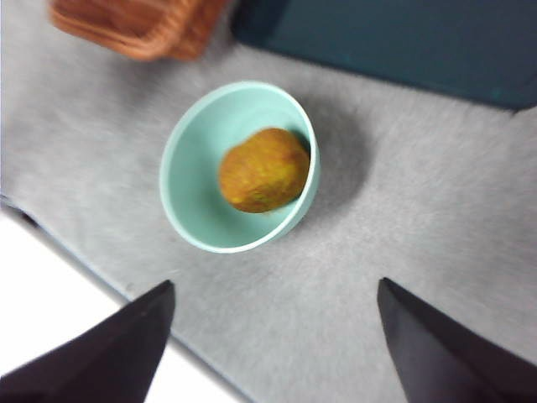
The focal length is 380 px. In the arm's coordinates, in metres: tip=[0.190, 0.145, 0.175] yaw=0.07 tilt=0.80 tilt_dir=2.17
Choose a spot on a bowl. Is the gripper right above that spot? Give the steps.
Bowl: pixel (237, 109)
Where the gripper would land: (378, 305)
Error right in the picture ≈ -0.084 m
Error up in the picture ≈ 0.141 m
Picture right, in the arm's axes = (cos(yaw), sin(yaw)) = (cos(0.07), sin(0.07)) = (0.998, 0.070)
Picture up, in the arm's axes = (-sin(yaw), cos(yaw)) = (-0.070, 0.998)
Move = error right × picture right + error up × picture up = -0.084 × (0.998, 0.070) + 0.141 × (-0.070, 0.998) = (-0.094, 0.135) m
Goal = tip + move = (0.190, 0.145) + (-0.094, 0.135) = (0.096, 0.280) m
Length of the move = √((-0.094)² + 0.135²) = 0.165 m
Lined up (within 0.02 m)? 0.165 ≥ 0.02, so no
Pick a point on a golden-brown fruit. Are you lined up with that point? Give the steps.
Golden-brown fruit: pixel (263, 171)
Where the gripper would land: (378, 305)
Error right in the picture ≈ -0.060 m
Error up in the picture ≈ 0.086 m
Picture right, in the arm's axes = (cos(yaw), sin(yaw)) = (cos(0.07), sin(0.07)) = (0.998, 0.070)
Picture up, in the arm's axes = (-sin(yaw), cos(yaw)) = (-0.070, 0.998)
Move = error right × picture right + error up × picture up = -0.060 × (0.998, 0.070) + 0.086 × (-0.070, 0.998) = (-0.066, 0.082) m
Goal = tip + move = (0.190, 0.145) + (-0.066, 0.082) = (0.124, 0.227) m
Length of the move = √((-0.066)² + 0.082²) = 0.105 m
Lined up (within 0.02 m)? 0.105 ≥ 0.02, so no
